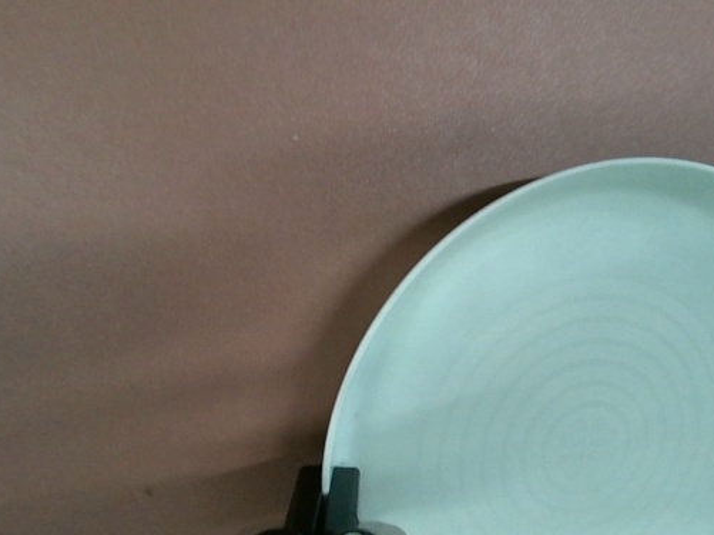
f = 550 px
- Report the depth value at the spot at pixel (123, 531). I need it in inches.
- roughly 6.1 inches
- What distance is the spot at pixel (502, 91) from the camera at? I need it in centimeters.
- roughly 15.6 centimeters
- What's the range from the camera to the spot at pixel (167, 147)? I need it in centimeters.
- roughly 14.3 centimeters
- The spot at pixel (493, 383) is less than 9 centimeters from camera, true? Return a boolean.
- false
